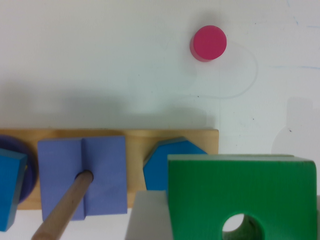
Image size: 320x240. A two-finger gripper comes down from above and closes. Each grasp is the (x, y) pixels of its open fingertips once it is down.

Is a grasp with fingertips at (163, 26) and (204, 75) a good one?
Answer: No

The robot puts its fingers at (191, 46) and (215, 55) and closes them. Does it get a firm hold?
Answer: No

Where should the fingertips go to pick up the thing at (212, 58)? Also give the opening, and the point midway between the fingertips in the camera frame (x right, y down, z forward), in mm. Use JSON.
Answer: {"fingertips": [[190, 24], [221, 66]], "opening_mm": 57, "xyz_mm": [50, -81, 335]}

